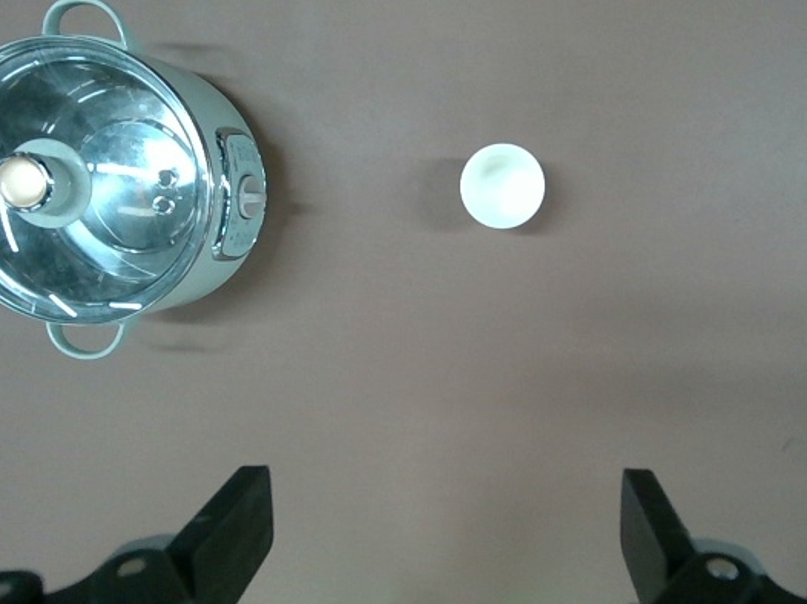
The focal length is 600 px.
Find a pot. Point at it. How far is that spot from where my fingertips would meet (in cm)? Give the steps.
Where the fingertips would meet: pixel (446, 501), depth ≈ 16.4 cm
Pot: pixel (111, 201), depth ≈ 57.1 cm
Forward = object depth - fingertip depth = 57.1 - 16.4 = 40.7 cm
Right of the fingertips ≈ -35.0 cm
Down from the fingertips ≈ -13.5 cm
Distance = √(forward² + right² + down²) = √(40.7² + (-35.0)² + (-13.5)²) = 55.4 cm
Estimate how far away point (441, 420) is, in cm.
65.8
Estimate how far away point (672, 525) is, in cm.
12.1
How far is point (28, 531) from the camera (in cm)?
67.6
